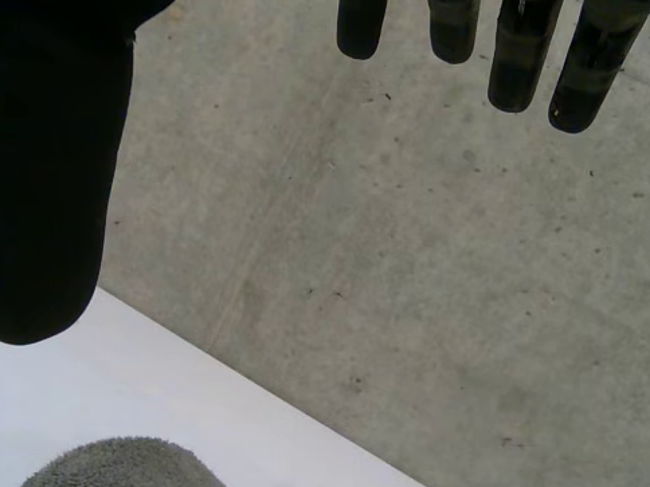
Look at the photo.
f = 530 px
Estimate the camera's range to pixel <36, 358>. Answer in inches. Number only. 22.0
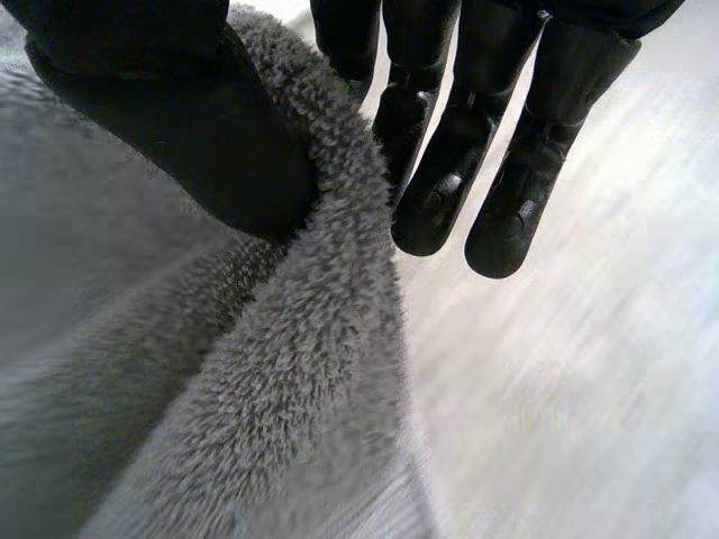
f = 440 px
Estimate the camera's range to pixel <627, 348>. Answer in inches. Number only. 22.0
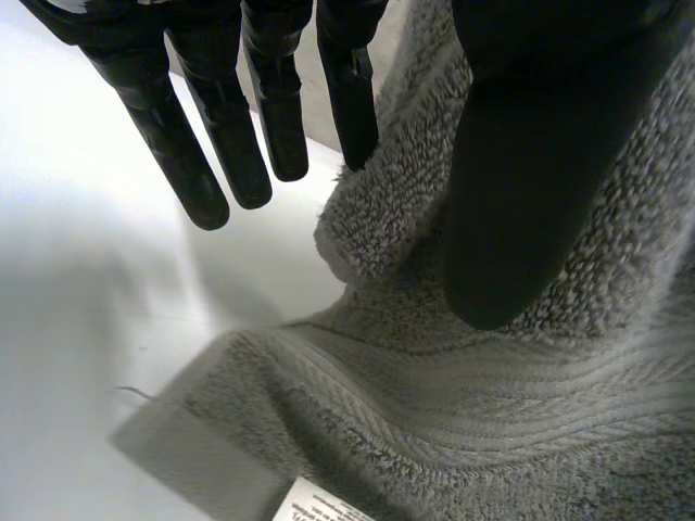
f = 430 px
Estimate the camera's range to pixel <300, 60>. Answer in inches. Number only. 26.3
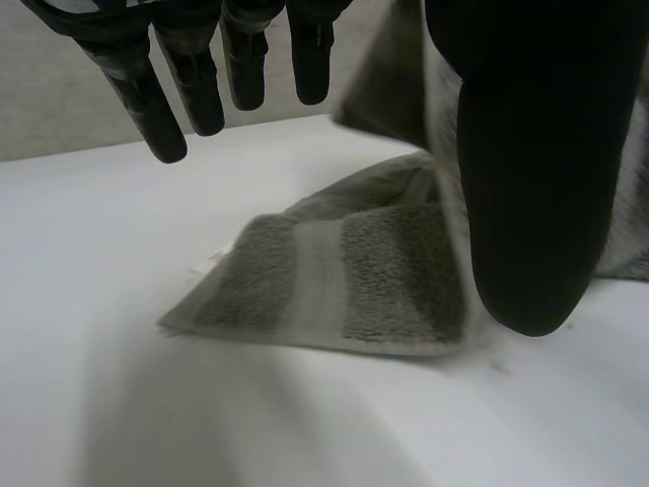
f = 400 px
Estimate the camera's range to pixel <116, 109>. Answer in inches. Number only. 25.7
